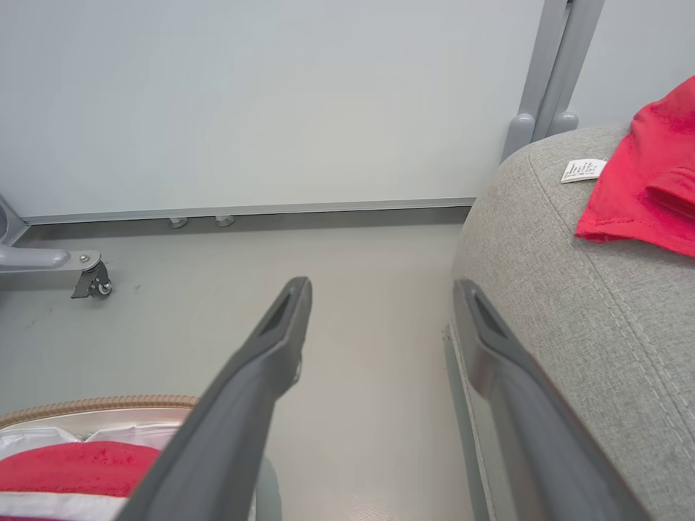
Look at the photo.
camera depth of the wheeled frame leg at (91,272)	0.63 metres
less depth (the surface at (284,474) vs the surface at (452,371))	The surface at (284,474)
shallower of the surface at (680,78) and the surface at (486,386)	The surface at (486,386)
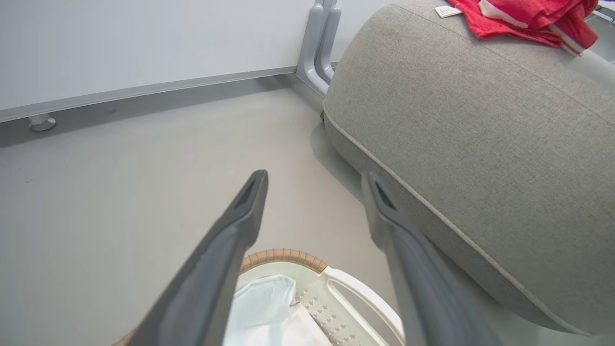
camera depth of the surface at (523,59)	0.27 metres
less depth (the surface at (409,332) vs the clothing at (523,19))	The surface at (409,332)
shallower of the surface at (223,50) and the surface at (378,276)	The surface at (378,276)
